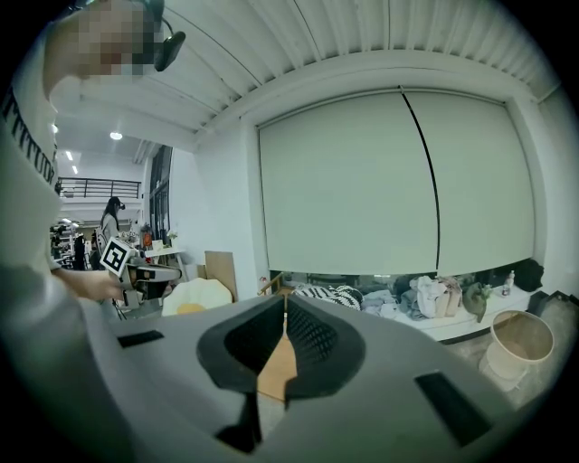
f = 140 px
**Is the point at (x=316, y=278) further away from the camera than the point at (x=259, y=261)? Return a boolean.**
true

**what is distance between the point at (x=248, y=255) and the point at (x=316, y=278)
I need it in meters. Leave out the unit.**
1.13

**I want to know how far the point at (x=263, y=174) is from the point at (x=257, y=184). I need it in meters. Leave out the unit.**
0.16

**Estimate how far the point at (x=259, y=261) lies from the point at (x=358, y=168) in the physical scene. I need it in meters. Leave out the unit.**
1.42

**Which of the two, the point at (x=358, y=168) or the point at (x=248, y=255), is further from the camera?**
point at (x=248, y=255)

